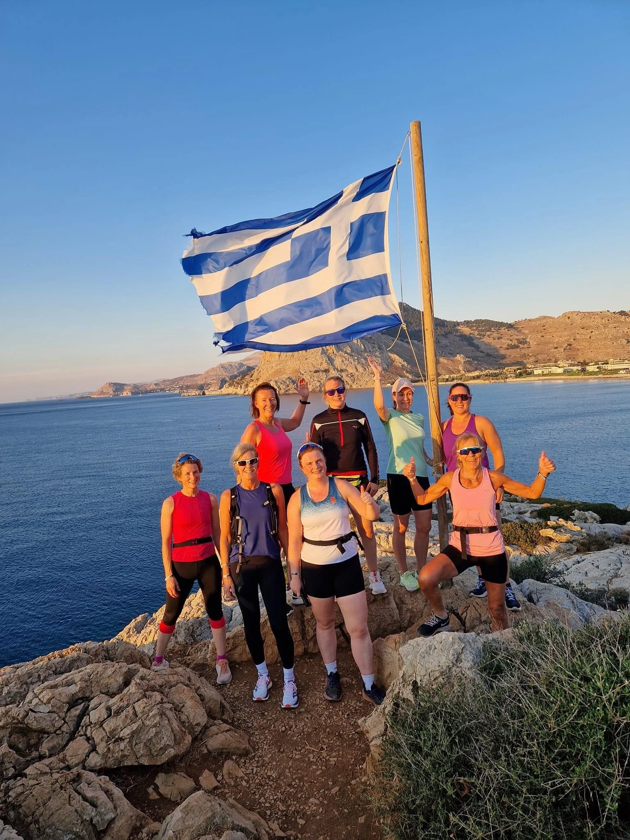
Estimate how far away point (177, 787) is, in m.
3.854
